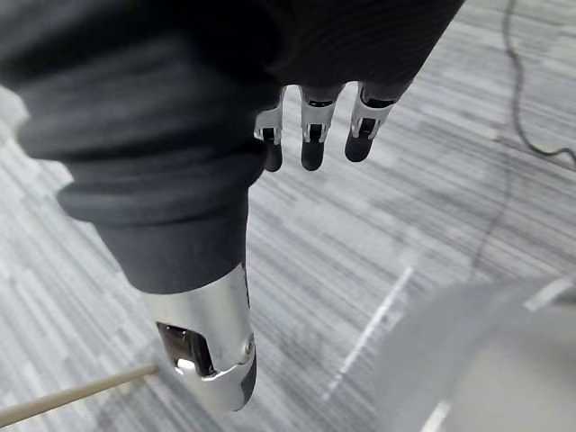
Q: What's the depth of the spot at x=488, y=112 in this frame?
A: About 577mm.
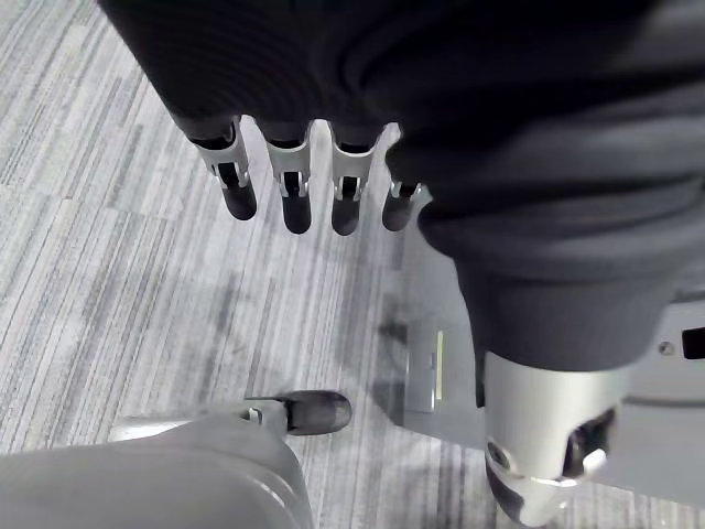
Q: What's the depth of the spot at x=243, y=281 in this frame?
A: About 603mm.
